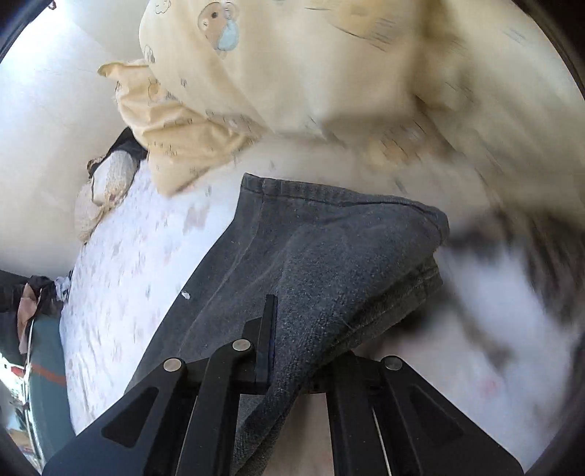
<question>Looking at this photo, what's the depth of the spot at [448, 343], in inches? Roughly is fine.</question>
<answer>Approximately 5 in.</answer>
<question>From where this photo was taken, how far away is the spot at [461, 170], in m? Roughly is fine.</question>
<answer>I'd estimate 0.16 m.</answer>
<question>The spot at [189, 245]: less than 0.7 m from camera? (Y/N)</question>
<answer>Y</answer>
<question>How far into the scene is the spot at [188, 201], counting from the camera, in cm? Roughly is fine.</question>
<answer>37 cm.</answer>
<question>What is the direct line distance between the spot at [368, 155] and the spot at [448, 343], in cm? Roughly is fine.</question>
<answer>Approximately 20 cm.</answer>
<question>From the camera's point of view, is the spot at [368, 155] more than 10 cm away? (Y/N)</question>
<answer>Y</answer>
